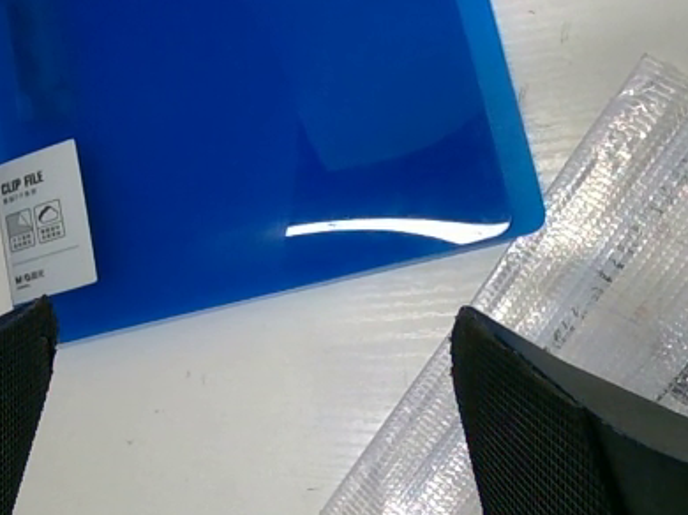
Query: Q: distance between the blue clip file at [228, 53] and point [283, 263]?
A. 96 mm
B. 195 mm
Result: A
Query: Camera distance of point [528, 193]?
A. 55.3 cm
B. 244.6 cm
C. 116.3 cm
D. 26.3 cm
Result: D
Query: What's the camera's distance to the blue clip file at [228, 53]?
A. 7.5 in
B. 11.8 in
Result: B
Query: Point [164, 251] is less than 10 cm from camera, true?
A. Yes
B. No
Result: B
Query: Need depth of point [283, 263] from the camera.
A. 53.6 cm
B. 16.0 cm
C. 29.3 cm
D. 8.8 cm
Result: C
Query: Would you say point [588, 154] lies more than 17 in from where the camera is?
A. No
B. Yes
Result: A
